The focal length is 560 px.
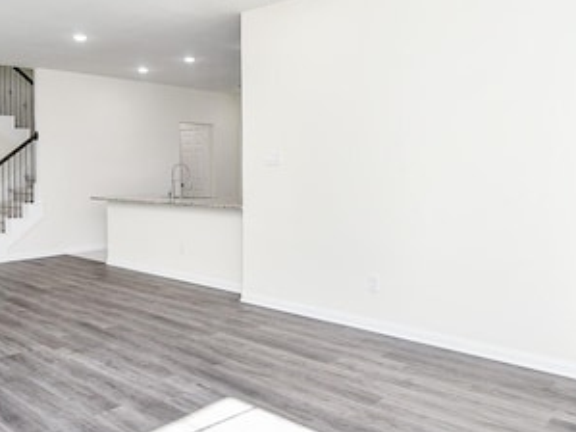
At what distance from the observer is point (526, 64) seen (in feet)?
12.5

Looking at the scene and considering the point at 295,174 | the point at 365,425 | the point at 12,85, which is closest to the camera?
the point at 365,425

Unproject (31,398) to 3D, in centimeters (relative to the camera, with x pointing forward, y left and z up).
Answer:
(331, 155, -108)

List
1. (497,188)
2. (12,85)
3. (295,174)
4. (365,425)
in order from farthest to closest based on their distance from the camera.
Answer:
1. (12,85)
2. (295,174)
3. (497,188)
4. (365,425)

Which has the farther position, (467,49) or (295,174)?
(295,174)

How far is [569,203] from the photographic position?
3.79 metres

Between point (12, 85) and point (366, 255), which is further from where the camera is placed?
point (12, 85)

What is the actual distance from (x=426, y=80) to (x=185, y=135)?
706cm

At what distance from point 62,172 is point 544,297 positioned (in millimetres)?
6871

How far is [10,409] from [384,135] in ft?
10.6

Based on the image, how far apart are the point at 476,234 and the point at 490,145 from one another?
2.06 feet

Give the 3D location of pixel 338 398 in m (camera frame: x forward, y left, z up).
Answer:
(3.45, -0.27, -1.05)

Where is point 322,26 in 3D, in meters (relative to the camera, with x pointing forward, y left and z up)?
(4.76, -0.29, 1.67)

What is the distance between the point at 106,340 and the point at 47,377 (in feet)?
2.55

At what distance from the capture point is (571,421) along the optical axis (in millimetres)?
3271

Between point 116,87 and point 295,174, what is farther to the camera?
point 116,87

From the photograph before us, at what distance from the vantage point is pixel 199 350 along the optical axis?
13.9 feet

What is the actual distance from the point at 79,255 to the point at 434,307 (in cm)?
580

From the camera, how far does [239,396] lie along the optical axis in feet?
11.2

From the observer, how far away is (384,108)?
4475 millimetres

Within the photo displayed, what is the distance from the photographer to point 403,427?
311 centimetres

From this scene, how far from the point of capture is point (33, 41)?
6168mm

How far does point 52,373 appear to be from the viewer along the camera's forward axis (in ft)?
12.1
